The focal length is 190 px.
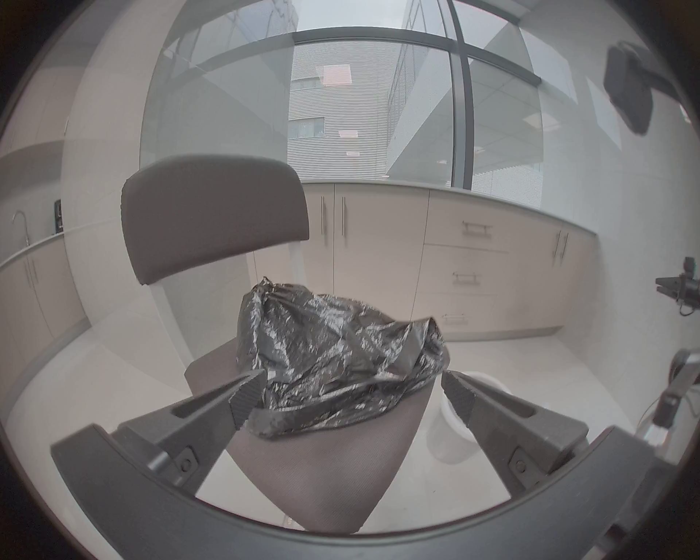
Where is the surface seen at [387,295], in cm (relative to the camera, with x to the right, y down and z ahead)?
(17.0, 6.6, 85.4)

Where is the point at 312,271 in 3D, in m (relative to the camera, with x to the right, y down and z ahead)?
(-0.168, -0.039, 0.827)

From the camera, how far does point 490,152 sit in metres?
0.96

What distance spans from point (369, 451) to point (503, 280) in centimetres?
98.1

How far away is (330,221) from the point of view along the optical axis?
739mm

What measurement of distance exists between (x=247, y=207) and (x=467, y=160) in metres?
1.28

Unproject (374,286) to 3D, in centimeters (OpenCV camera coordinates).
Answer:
(10.9, 2.7, 84.0)

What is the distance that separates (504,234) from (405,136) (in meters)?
0.88

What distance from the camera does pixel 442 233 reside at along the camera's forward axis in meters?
0.73

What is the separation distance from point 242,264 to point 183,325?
38.1 centimetres

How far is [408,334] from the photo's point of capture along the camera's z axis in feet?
0.97

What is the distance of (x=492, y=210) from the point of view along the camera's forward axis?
663mm

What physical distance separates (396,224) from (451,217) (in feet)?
0.77

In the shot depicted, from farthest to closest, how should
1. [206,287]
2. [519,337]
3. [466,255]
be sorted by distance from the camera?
[519,337] > [466,255] > [206,287]

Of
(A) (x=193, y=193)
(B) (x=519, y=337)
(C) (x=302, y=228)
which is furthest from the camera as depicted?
(B) (x=519, y=337)

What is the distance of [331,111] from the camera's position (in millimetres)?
1007

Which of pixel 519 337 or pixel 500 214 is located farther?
pixel 519 337

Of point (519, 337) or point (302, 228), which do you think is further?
point (519, 337)

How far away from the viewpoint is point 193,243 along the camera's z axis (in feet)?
0.75

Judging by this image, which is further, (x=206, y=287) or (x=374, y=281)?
(x=374, y=281)

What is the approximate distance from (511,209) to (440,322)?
2.088 feet

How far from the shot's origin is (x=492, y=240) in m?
0.71

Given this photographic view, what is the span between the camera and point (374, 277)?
82.2cm
